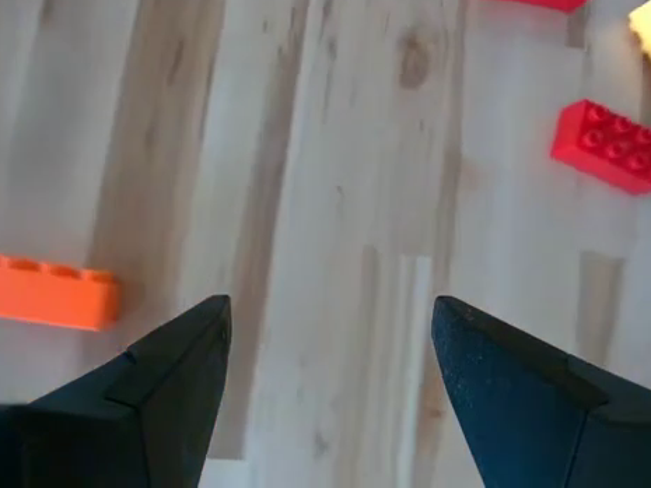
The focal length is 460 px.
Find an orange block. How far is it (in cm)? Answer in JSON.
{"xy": [24, 288], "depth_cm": 18.0}
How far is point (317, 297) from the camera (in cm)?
23.5
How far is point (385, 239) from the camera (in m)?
0.245
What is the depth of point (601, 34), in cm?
28.7
